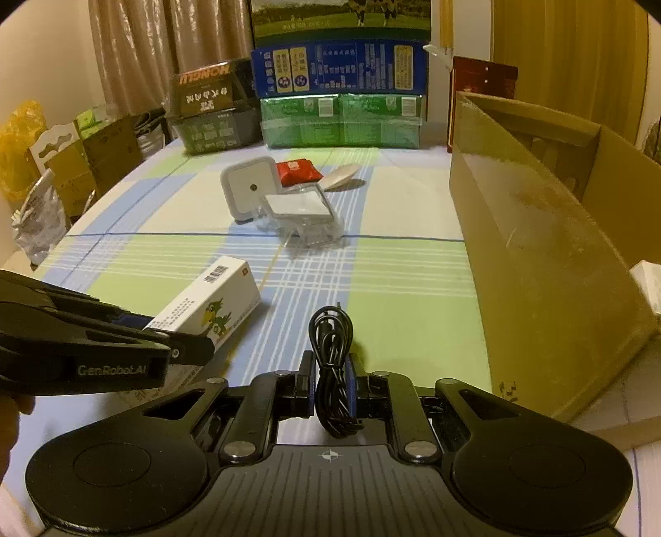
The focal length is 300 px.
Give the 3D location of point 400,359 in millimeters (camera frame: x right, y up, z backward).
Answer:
(48, -49, -199)

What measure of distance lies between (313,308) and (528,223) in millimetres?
165

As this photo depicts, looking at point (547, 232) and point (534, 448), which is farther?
point (547, 232)

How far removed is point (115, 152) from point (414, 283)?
1347 millimetres

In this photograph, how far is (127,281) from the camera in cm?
28.2

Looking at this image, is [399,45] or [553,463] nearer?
[553,463]

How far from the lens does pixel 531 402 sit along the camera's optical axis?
0.353 ft

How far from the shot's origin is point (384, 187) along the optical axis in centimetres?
37.2

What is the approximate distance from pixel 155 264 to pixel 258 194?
0.454 feet

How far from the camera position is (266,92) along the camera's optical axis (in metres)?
0.44

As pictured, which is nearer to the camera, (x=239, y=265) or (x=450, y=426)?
(x=450, y=426)

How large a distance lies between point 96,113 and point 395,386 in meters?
1.60

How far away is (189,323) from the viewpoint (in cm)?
18.0

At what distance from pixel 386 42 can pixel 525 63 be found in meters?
0.38

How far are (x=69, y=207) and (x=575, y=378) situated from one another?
144.9 cm

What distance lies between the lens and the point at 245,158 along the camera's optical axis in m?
0.49

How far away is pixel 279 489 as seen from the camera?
0.152 feet

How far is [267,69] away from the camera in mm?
408

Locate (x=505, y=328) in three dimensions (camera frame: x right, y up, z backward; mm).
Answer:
(103, -25, -160)

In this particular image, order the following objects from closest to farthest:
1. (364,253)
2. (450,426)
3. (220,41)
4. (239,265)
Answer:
(450,426) → (239,265) → (364,253) → (220,41)

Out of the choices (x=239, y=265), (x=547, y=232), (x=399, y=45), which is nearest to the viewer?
(x=547, y=232)

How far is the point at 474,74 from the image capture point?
338 millimetres

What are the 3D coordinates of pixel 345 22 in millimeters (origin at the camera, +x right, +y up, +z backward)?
(24, 390, -335)
